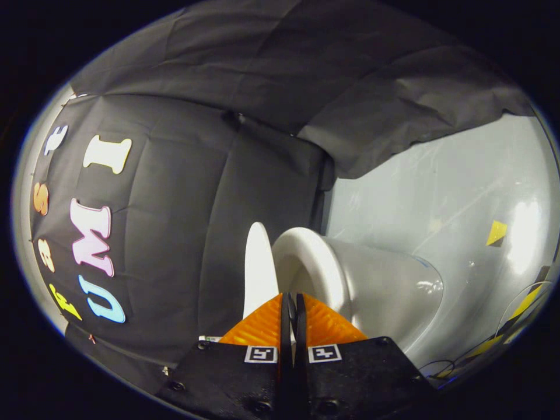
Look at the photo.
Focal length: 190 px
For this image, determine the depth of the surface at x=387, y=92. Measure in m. Approximately 0.387 metres
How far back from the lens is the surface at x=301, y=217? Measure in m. Approximately 0.824 metres
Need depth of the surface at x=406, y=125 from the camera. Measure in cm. Approximately 43.0 centimetres
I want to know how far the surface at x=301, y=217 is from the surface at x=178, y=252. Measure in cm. Approximately 54.0 centimetres
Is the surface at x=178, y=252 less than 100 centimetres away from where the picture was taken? Yes
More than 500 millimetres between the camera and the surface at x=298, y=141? Yes
